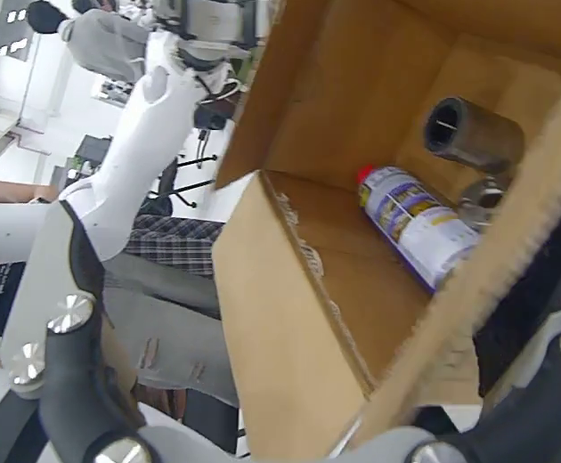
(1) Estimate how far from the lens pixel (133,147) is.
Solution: Approximately 0.564 metres.
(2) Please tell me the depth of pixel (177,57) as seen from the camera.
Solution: The depth is 0.474 metres.
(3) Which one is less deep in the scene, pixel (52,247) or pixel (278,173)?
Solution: It's pixel (52,247).
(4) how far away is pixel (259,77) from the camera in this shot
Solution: That's 0.385 metres.
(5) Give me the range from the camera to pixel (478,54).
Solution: 0.400 metres, roughly.
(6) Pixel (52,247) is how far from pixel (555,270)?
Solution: Around 0.110 metres, point to point.
